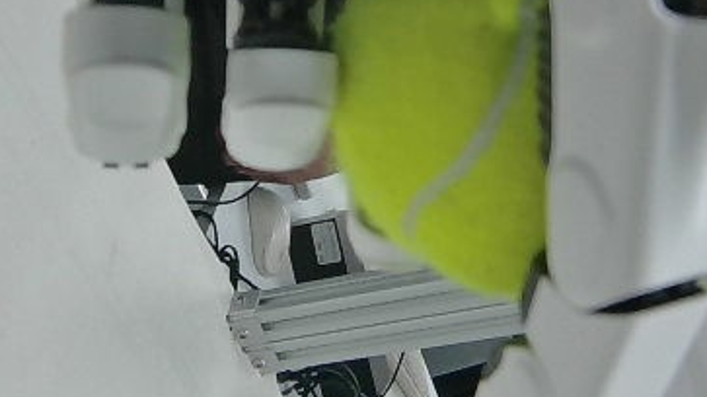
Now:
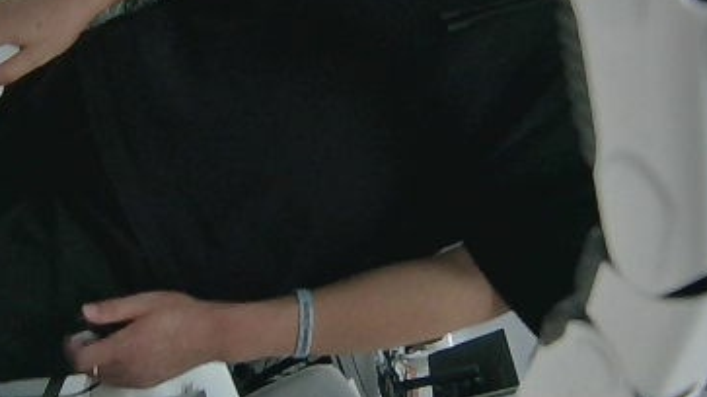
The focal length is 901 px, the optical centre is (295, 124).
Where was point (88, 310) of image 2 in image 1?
hidden
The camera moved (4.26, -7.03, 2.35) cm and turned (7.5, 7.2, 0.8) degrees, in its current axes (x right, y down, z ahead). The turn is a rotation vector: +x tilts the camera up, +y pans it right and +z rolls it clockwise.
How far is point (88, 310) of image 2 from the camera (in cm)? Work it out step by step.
Match in image 1: hidden, so can't triangulate
Depth by eye ≈ 83.8 cm
